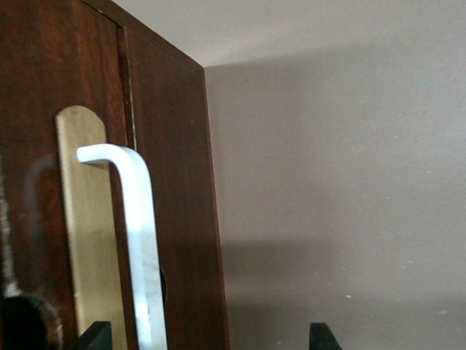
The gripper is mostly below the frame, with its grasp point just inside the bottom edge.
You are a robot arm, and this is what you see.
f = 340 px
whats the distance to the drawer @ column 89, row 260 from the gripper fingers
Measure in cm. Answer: 6.9 cm.
